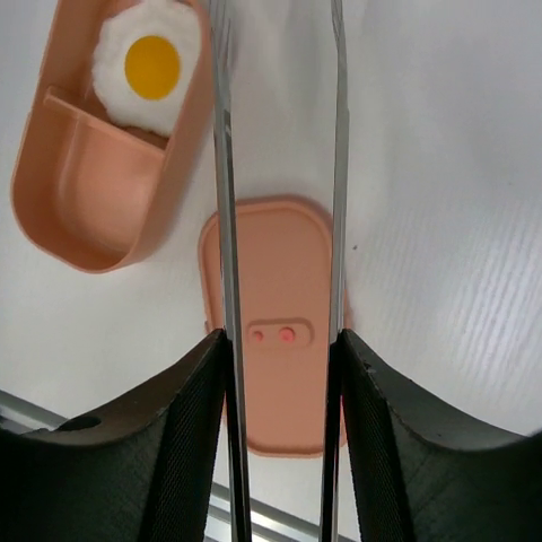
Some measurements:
fingertips → the fried egg at [148, 47] (cm): 23.2
